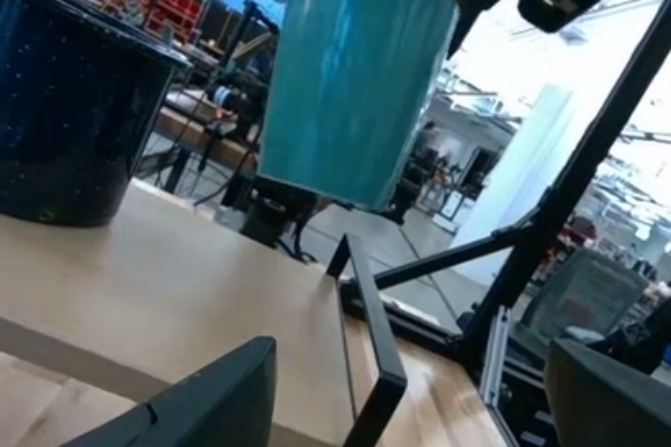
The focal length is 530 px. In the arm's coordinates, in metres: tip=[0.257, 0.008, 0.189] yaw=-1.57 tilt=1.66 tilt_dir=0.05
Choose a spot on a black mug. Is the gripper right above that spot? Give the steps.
Black mug: at (33, 121)
Spot straight below the gripper: below the picture
Error right in the picture ≈ -0.156 m
Error up in the picture ≈ 0.119 m
Picture right, in the arm's axes = (cos(yaw), sin(yaw)) = (cos(-1.57), sin(-1.57)) = (0.001, -1.000)
Picture up, in the arm's axes = (-sin(yaw), cos(yaw)) = (1.000, 0.001)
Move = error right × picture right + error up × picture up = -0.156 × (0.001, -1.000) + 0.119 × (1.000, 0.001) = (0.119, 0.156) m
Goal = tip + move = (0.257, 0.008) + (0.119, 0.156) = (0.376, 0.164) m
Length of the move = √(0.119² + 0.156²) = 0.196 m
Lined up (within 0.02 m)? 0.196 ≥ 0.02, so no
